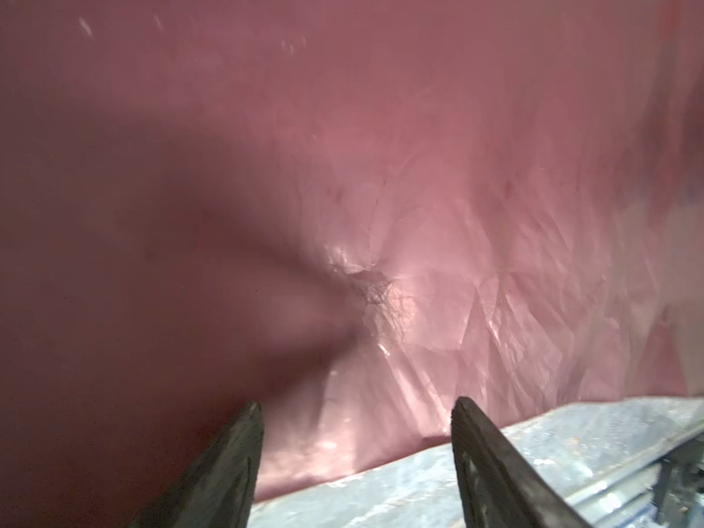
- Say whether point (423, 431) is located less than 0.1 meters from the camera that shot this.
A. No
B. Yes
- A
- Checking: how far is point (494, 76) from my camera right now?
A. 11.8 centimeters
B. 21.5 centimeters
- A
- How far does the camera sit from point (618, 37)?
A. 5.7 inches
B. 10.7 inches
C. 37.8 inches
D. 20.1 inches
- A
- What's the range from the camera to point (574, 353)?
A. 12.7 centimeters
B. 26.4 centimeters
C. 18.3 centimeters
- C
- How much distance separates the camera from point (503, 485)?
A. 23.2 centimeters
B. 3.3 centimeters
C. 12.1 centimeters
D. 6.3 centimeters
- D
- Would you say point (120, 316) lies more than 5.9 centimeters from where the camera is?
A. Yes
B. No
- A
